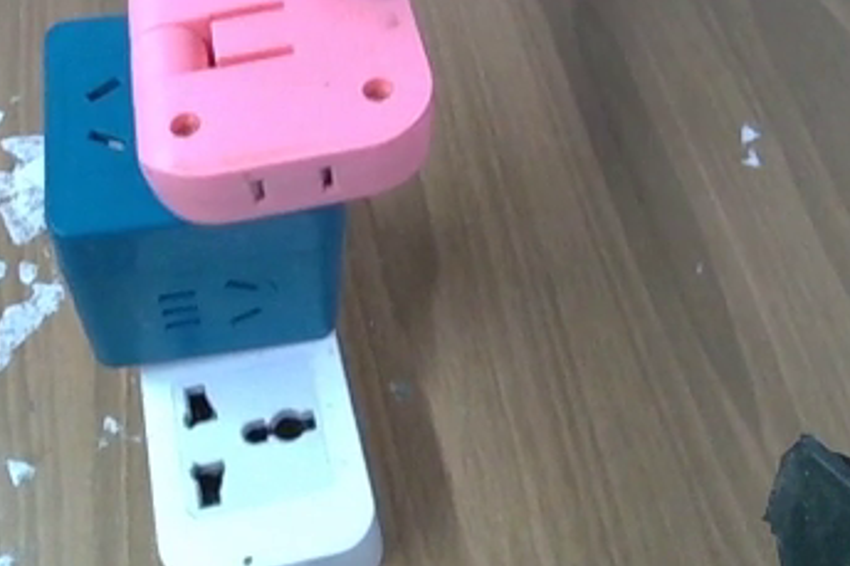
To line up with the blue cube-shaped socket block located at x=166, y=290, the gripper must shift left.
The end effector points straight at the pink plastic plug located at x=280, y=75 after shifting 0.7 centimeters to the left and 1.0 centimeters up.
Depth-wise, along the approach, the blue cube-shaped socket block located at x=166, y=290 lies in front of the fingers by 10.2 centimeters.
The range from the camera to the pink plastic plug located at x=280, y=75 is 18.2 centimeters.
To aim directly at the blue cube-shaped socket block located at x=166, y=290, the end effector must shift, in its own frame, down.
